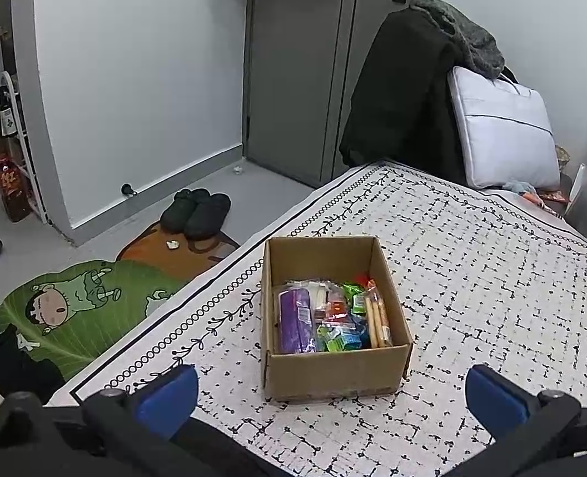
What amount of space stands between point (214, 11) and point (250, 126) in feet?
1.89

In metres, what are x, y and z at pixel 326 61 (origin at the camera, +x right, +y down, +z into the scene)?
(0.112, -0.668, 1.463)

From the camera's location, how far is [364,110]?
0.88m

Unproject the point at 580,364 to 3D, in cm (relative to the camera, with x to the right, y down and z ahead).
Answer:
(41.1, 17.6, 47.0)

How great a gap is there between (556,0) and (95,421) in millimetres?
1338

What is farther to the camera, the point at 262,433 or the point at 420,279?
the point at 420,279

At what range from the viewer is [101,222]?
141.2 centimetres

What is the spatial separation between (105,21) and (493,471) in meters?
1.45

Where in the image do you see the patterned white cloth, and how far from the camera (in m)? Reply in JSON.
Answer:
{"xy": [493, 299], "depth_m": 0.590}

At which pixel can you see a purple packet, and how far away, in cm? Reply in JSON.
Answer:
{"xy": [294, 320], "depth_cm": 49.0}

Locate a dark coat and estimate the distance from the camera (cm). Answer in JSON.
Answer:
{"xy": [401, 99], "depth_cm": 83.0}

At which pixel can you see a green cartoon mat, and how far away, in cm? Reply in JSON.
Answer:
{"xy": [81, 305], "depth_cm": 113.7}

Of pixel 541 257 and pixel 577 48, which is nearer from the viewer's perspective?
pixel 541 257

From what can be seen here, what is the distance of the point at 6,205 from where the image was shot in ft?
4.59

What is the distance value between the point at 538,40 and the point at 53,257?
172.7cm

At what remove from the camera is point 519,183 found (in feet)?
2.68

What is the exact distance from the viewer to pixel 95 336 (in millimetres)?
1051

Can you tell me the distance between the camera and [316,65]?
150.1 centimetres

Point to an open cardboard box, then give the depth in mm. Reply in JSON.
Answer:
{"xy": [337, 372], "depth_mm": 419}

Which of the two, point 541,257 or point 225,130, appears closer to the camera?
point 541,257

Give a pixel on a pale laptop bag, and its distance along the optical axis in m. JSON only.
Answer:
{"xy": [504, 133], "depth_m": 0.845}

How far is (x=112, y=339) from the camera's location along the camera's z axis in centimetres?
104.6

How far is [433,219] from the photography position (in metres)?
0.76
